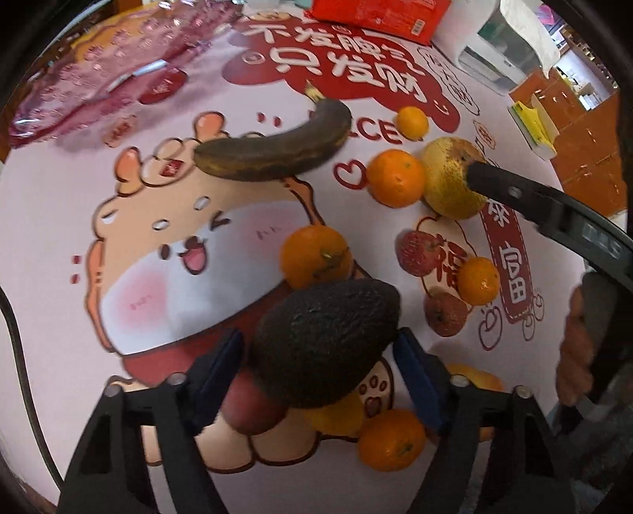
Going straight from the dark avocado at (326, 342) to the tangerine at (317, 257) covers 2.0 inches.
The camera is separated from the dark avocado at (326, 342) by 3.4 inches.
From the reddish fruit at (253, 411) to pixel (115, 251) it is 5.5 inches.
